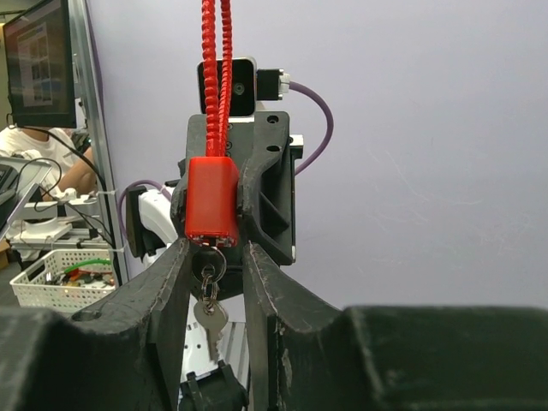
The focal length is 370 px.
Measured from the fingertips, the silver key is 28 mm away.
